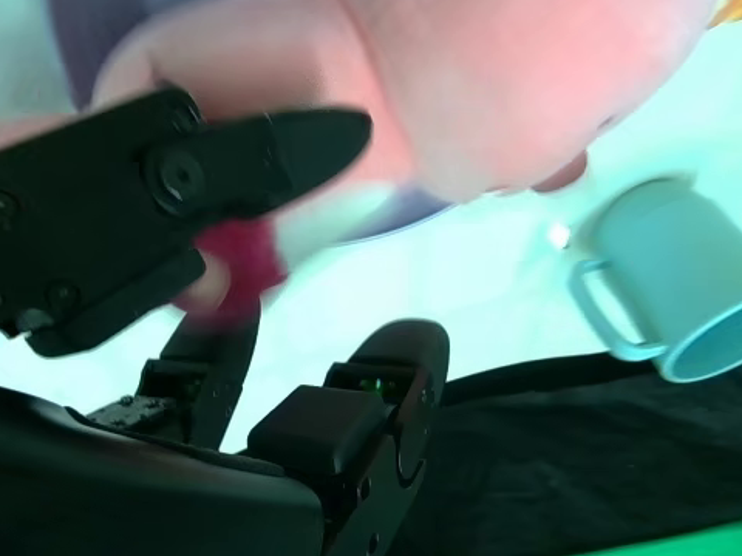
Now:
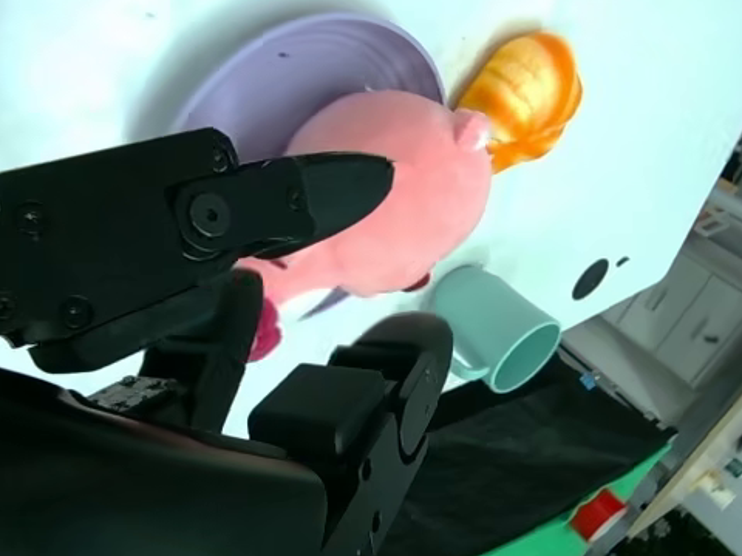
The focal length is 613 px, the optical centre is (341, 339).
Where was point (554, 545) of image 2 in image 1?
[736, 549]
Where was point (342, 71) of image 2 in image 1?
out of view
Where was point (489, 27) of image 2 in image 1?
out of view
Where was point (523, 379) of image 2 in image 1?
[723, 367]
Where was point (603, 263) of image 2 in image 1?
out of view
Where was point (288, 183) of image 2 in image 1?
on the gripper
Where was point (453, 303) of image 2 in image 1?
[627, 239]
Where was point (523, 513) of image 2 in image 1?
[698, 507]
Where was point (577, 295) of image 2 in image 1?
out of view
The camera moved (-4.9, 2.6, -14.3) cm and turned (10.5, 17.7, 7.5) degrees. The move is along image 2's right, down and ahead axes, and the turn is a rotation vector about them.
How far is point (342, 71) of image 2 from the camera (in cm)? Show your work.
Same point in image 1: out of view, so can't triangulate
Depth by eye ≈ 32.1 cm
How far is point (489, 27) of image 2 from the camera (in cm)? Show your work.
Same point in image 1: out of view, so can't triangulate
Depth by eye ≈ 37.0 cm
